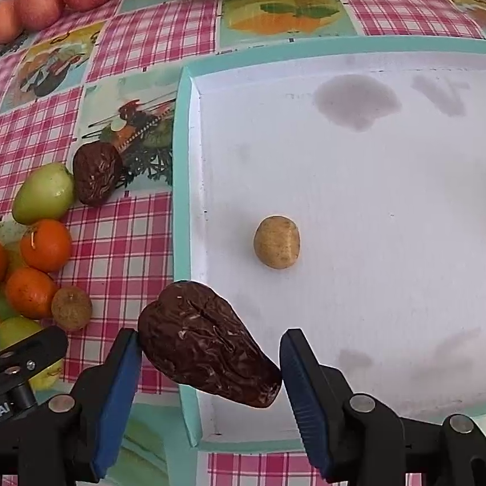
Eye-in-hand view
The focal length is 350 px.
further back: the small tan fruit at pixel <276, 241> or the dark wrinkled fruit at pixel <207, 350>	The small tan fruit.
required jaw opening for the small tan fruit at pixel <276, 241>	2.3 cm.
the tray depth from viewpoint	19.3 cm.
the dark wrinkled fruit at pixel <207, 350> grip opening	2.8 cm.
